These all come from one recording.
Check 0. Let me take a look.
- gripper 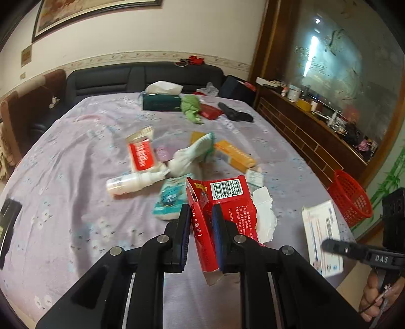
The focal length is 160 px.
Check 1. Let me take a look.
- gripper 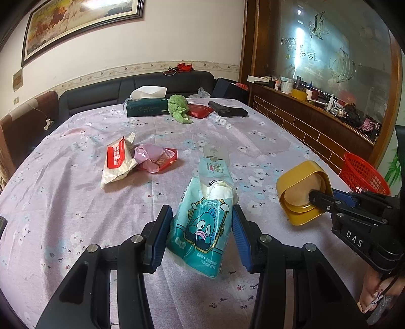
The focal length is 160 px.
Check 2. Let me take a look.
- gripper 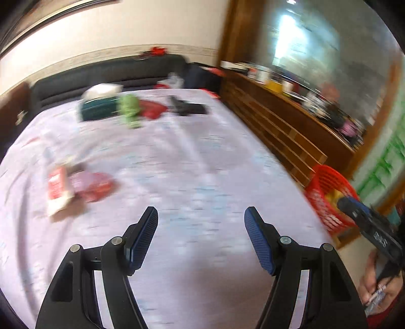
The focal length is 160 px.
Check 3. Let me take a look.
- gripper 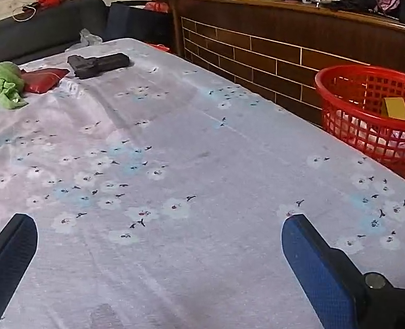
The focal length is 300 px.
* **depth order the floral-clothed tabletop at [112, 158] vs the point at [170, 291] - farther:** the floral-clothed tabletop at [112, 158]
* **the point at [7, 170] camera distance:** 29.0 cm
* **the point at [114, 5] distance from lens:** 130.2 cm
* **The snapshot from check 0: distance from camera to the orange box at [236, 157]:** 34.2 cm
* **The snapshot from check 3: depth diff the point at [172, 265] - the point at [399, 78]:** -18.5 cm
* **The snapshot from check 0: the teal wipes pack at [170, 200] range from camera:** 22.2 cm
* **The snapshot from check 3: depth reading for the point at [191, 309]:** 17.1 cm
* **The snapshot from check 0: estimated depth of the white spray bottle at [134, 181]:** 23.0 cm
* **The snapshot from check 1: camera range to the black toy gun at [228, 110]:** 52.7 cm
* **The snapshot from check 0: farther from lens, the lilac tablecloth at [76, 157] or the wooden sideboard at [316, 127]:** the wooden sideboard
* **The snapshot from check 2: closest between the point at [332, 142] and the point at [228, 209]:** the point at [228, 209]
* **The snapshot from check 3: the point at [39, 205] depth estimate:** 24.7 cm
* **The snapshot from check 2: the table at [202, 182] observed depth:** 29.1 cm
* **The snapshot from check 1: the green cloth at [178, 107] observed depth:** 46.5 cm
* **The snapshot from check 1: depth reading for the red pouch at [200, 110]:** 50.6 cm
